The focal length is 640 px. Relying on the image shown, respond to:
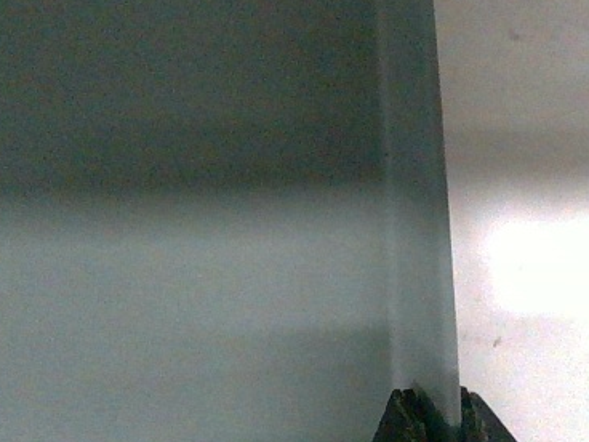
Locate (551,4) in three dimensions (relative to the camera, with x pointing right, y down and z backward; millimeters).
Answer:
(50, -43, -124)

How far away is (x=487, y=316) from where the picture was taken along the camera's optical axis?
104 mm

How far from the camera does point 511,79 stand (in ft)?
0.391

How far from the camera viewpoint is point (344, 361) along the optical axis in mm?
108

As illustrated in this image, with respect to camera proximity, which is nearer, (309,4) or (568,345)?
(568,345)

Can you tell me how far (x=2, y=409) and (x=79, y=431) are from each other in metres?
0.014

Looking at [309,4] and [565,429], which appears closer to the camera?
[565,429]

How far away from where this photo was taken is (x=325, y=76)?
0.122 meters

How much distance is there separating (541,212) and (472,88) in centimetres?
2.6

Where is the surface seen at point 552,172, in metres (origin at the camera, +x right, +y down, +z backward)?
(0.047, -0.009, -0.113)

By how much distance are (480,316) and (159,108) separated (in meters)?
0.070

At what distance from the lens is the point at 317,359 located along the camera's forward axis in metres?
0.109

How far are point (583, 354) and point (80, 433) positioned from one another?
8.6cm

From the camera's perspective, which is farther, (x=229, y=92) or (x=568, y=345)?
(x=229, y=92)

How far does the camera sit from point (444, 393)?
0.088 m

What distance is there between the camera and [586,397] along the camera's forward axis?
10.0 cm

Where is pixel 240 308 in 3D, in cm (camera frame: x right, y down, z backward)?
(-0.9, 1.5, -11.3)

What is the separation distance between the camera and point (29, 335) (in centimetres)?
11.6

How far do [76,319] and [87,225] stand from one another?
0.017m

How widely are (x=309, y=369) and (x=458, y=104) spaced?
0.180 ft

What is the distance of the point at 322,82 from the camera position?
122mm
